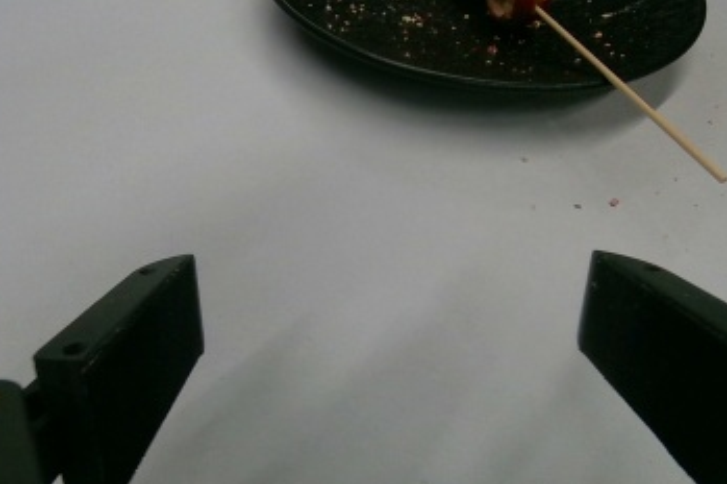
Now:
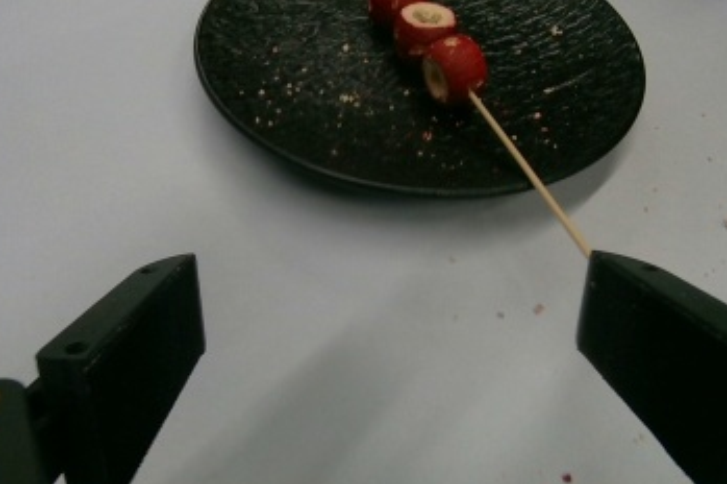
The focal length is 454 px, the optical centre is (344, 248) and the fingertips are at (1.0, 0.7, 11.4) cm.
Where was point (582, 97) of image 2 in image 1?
[641, 19]
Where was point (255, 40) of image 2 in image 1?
out of view
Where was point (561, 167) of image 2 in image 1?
[633, 68]
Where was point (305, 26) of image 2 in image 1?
out of view
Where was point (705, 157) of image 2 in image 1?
out of view
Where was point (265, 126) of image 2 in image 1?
[337, 31]
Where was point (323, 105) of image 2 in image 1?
[388, 23]
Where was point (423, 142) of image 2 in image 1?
[490, 54]
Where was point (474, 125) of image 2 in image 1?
[537, 43]
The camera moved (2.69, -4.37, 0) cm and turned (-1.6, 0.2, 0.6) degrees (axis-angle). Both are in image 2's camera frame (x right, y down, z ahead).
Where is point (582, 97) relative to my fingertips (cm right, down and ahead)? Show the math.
Same point in image 1: (641, 19)
Lens distortion: small
With the camera's turn undone = (641, 19) rotated by (1.6, -0.2, -0.6) degrees = (641, 0)
Shift in y = 0 - 97 = -97 px
Pixels from centre = 0 - 248 = -248 px
Depth = (focal length · move down - pixels from centre · move ahead) / shift = (454 · (-4.37) - (-248) · 0) / (-97) = (-1983.98 - 0) / (-97) = -1983.98 / (-97) = 20.5 cm
Right of the camera ≈ 10.9 cm
Down from the camera ≈ -6.9 cm
From the fingertips = (right, down, depth) - fingertips = (10.9, -6.9, 20.5) - (1.0, 0.7, 11.4) = (9.9, -7.6, 9.1) cm
Is that point where the fingertips would close? no
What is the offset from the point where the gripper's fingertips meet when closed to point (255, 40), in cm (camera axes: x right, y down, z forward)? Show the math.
Same point in image 1: out of view, so can't triangulate
Depth ≈ 21.6 cm
Right of the camera = (x - centre x) · depth / focal length = (255 - 344) · 21.6 / 454 = -4.2 cm
Down from the camera = (y - centre y) · depth / focal length = (40 - 248) · 21.6 / 454 = -9.9 cm
From the fingertips = (right, down, depth) - fingertips = (-4.2, -9.9, 21.6) - (1.0, 0.7, 11.4) = (-5.2, -10.6, 10.2) cm
Is that point where the fingertips would close? no
